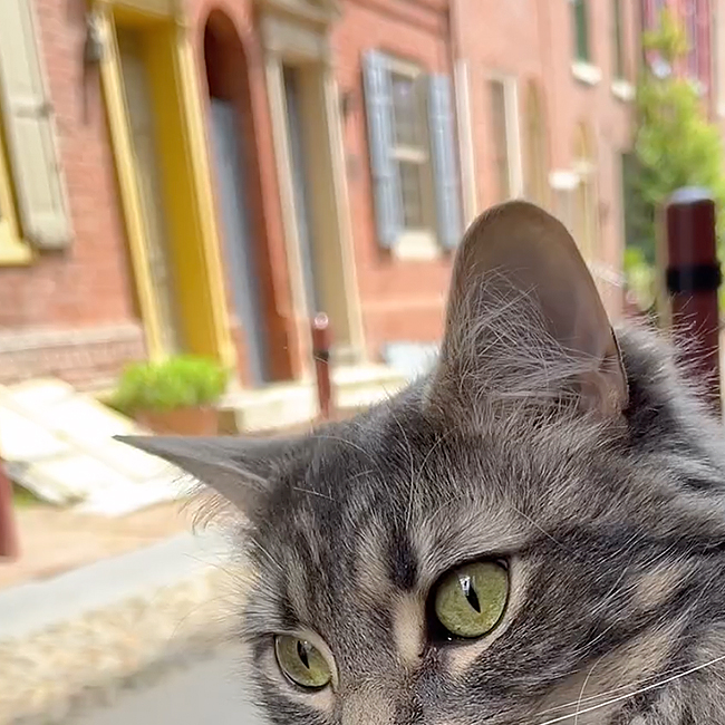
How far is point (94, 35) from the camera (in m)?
3.439
